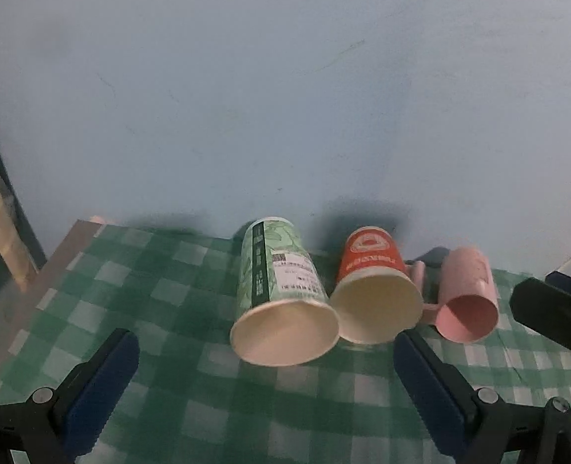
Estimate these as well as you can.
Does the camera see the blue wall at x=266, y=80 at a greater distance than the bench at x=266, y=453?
Yes
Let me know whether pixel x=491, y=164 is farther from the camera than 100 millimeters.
Yes
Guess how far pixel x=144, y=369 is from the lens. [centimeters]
24.2
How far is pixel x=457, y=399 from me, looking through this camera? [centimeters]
6.6
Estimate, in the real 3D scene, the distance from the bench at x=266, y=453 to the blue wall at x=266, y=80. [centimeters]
34.1
